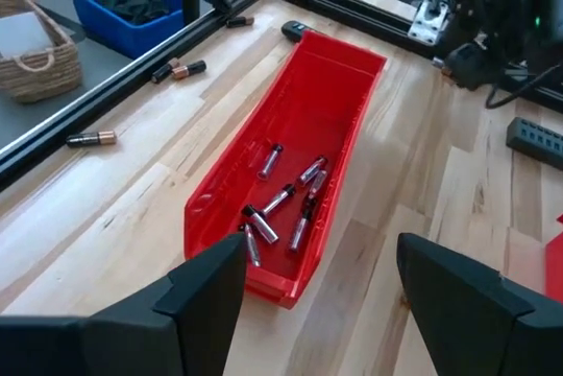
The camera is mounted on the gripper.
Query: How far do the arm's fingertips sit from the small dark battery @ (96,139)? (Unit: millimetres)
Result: 359 mm
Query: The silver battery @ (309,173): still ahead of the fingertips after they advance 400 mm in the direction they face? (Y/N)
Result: N
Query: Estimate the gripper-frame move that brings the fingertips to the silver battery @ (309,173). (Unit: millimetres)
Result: 3 mm to the right, then 58 mm down, then 271 mm forward
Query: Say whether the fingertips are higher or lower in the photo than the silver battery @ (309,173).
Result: lower
